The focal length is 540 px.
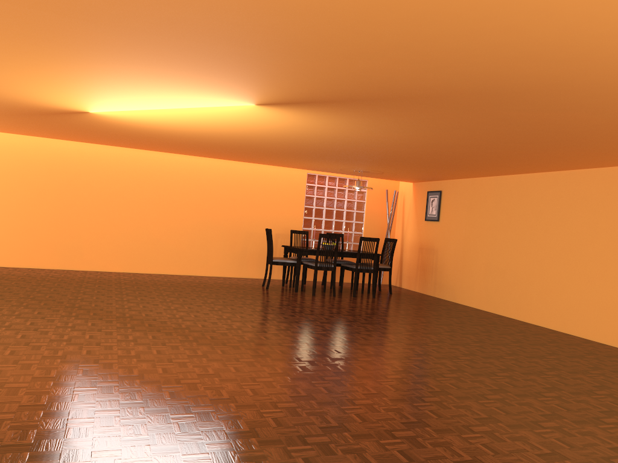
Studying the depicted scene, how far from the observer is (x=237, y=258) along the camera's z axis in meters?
8.14

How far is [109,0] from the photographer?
209 centimetres

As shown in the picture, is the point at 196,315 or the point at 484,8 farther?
the point at 196,315

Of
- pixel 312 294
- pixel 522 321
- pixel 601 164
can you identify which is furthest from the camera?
pixel 312 294

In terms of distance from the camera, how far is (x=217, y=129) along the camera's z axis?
5007 mm

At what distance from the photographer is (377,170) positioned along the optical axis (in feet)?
24.1

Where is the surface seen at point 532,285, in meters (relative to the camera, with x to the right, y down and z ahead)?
(2.53, 0.61, 6.07)

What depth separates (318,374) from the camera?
3.27 m

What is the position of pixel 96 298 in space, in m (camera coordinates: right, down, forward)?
(-2.10, 0.66, 5.29)

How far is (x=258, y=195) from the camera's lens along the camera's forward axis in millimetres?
8211

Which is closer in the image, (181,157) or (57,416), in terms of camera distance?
(57,416)

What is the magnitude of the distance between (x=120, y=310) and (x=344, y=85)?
295cm

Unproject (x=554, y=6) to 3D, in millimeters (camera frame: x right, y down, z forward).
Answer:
(830, -763, 1811)

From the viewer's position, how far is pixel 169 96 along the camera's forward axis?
3.73 meters

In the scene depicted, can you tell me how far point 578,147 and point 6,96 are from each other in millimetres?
4610

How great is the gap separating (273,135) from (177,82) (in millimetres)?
1819

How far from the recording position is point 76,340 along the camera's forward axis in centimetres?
357

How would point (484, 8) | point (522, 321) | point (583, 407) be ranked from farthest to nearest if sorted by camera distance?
point (522, 321), point (583, 407), point (484, 8)

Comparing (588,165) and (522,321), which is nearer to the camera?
(588,165)

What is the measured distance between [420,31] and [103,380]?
2292 mm

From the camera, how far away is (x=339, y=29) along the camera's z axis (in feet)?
7.18

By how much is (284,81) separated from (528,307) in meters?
4.37

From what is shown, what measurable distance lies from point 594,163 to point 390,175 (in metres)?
3.08
